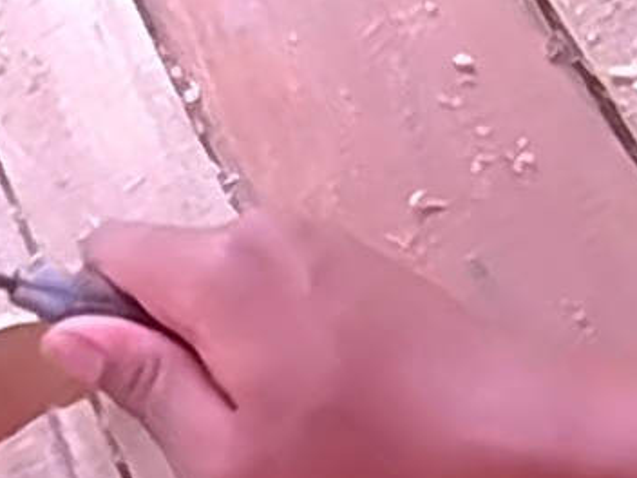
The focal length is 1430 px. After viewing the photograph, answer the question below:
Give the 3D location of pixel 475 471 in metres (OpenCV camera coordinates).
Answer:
(0.039, 0.057, 0.358)

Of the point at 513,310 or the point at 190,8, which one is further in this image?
the point at 190,8

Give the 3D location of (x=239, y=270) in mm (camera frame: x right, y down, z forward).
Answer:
(-20, 8, 365)

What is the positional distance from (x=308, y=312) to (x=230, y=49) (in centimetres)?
32.9

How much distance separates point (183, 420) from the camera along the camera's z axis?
373 mm

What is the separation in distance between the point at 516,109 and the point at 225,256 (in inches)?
12.51

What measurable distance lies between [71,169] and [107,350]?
270 millimetres

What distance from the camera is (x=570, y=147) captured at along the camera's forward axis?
65.1cm

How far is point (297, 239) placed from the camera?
37.9 centimetres

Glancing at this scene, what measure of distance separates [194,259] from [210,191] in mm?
257

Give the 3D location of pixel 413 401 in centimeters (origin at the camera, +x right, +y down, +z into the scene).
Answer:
(2.4, 4.0, 36.0)

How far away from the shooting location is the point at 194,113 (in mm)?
656

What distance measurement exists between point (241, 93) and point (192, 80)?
0.023 metres

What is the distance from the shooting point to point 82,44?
2.179 feet

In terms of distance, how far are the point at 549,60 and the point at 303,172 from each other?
0.131 meters

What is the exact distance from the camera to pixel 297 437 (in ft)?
1.175

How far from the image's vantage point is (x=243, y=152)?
646 millimetres

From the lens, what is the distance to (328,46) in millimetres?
675

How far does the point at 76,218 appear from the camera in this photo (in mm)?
621
